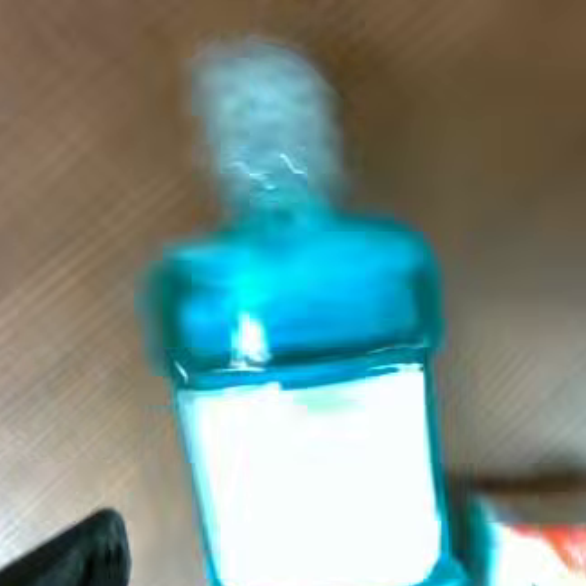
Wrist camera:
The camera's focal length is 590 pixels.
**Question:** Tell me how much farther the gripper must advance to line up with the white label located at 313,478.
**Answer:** 4.6 cm ahead.

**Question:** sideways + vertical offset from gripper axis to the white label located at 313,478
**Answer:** The gripper should go 1.2 cm left and 2.5 cm down.

